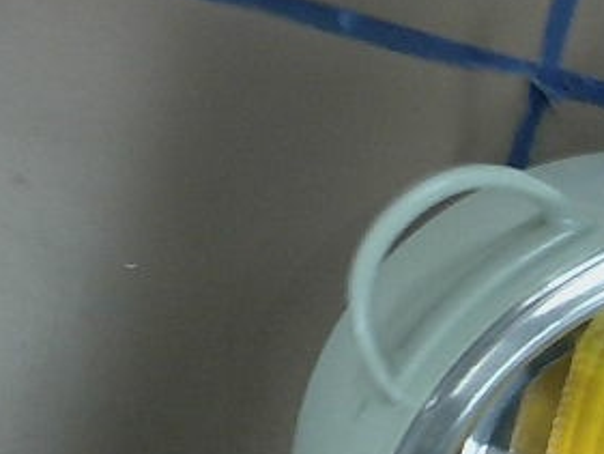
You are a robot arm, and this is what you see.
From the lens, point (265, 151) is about 41.7 cm away.
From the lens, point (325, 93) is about 41.3 cm away.
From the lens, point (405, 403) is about 28.0 cm away.
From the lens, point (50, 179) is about 41.5 cm away.
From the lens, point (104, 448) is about 43.8 cm away.
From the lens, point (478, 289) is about 28.9 cm away.
